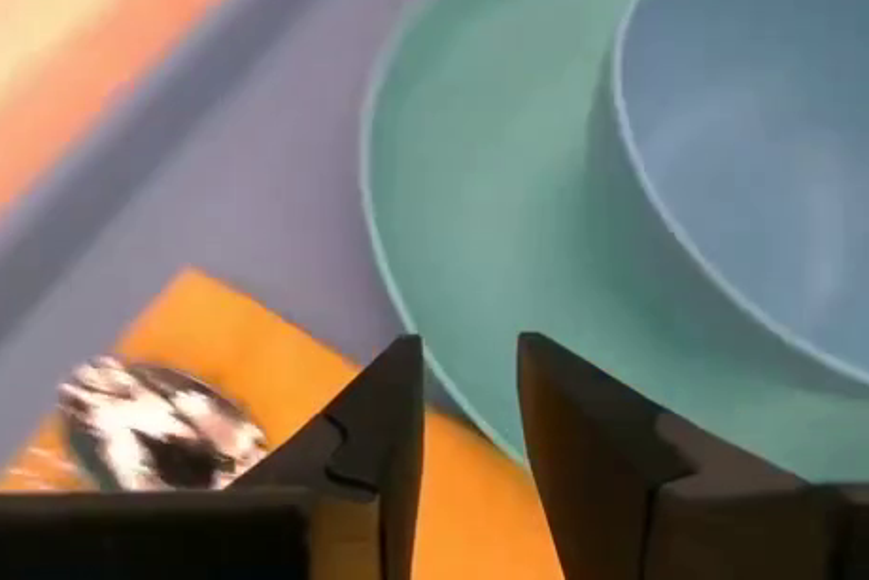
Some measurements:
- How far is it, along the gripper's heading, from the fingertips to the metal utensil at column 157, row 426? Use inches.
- 2.1 inches
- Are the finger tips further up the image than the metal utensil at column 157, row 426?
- yes
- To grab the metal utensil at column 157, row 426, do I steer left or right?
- left
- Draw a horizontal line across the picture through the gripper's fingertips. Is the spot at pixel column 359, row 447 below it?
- yes
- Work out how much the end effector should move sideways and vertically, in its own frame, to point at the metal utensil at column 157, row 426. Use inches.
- left: 3.3 inches, down: 2.2 inches
